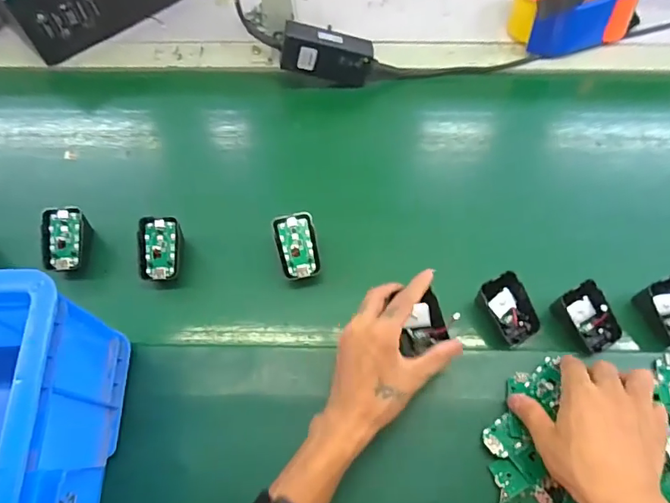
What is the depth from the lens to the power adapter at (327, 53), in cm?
58.5
